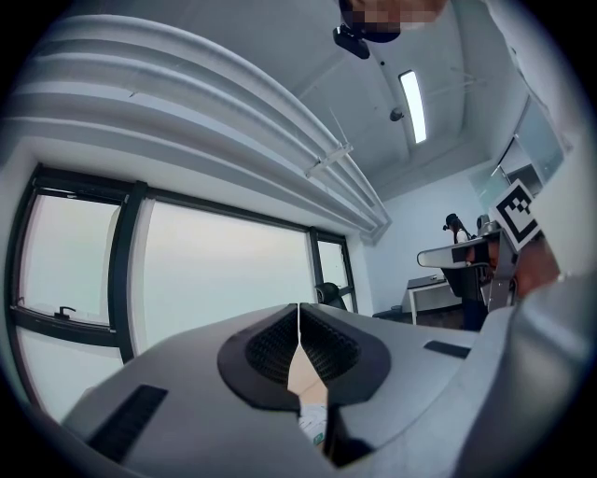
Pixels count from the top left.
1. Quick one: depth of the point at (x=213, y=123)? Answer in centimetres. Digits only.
58
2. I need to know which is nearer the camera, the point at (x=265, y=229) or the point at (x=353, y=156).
point at (x=265, y=229)
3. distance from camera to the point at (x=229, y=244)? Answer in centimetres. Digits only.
100
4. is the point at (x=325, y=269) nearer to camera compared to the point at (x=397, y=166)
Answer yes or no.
yes
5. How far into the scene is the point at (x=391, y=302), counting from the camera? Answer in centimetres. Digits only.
245
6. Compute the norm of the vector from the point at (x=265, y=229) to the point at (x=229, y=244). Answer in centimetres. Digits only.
39
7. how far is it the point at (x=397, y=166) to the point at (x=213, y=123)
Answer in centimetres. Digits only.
363
